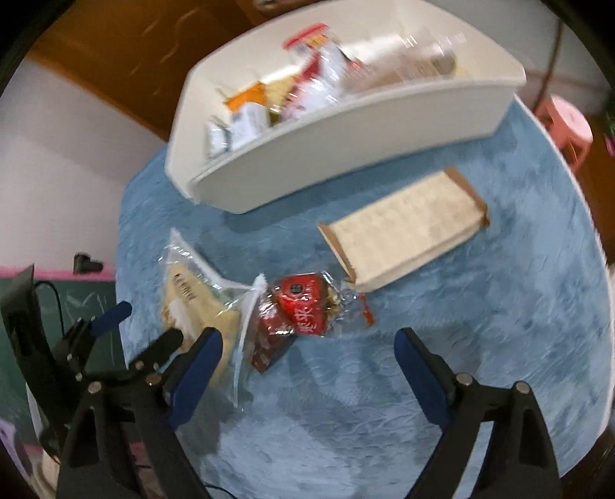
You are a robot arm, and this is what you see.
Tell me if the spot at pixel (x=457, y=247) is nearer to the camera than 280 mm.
yes
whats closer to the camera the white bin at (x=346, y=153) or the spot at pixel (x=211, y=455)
the white bin at (x=346, y=153)
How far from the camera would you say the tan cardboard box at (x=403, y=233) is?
around 147 mm
